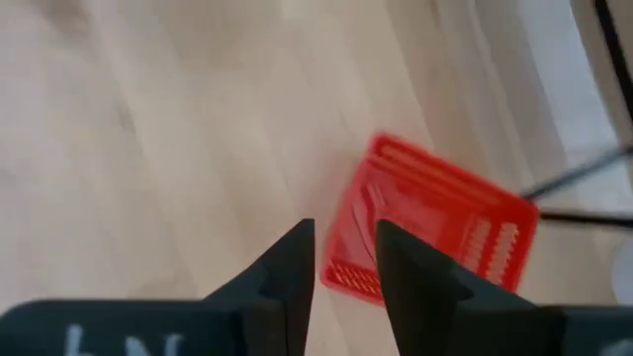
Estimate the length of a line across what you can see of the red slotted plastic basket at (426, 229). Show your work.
True size ≈ 15.0 cm
Edge pixels: (340, 204), (521, 273)
Size in the image = √((521 - 340)² + (273 - 204)²) = 194 px
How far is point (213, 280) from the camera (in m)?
0.25
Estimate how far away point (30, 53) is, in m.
0.23
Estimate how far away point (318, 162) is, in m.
0.27
